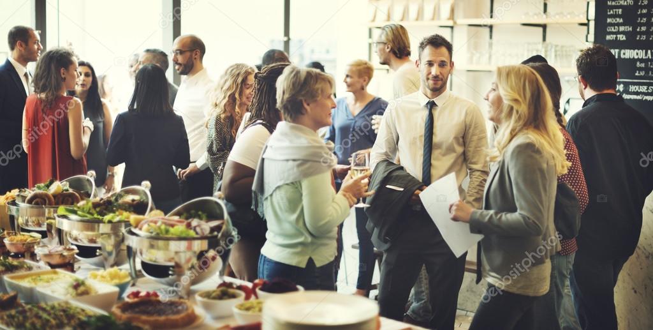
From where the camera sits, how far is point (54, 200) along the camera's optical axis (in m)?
2.79

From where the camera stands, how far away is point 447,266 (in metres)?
3.10

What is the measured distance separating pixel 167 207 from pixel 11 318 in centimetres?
221

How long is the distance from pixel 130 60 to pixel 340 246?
101 inches

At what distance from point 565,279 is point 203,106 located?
260 centimetres

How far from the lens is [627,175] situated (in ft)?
11.1

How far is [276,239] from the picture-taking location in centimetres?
249

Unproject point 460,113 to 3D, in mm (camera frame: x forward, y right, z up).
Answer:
(3162, 603, 232)

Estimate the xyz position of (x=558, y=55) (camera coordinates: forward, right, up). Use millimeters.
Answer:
(5887, 1943, 912)

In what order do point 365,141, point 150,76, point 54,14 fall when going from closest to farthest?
point 150,76 < point 365,141 < point 54,14

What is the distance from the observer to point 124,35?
7223 millimetres

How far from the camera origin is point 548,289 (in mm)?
2572

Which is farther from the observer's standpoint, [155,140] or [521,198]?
[155,140]

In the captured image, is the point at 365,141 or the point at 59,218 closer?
the point at 59,218

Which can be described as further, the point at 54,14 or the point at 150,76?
the point at 54,14

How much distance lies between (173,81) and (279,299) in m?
5.08

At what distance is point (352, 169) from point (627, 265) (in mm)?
1887

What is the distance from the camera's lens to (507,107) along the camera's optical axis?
2.51 meters

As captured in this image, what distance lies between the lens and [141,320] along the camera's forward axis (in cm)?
180

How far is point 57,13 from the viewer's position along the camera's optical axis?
589 centimetres

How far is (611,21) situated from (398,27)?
1252 mm

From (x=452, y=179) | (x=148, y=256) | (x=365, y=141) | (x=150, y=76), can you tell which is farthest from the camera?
(x=365, y=141)

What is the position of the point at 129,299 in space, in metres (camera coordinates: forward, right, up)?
(2.03, -0.57, -0.39)
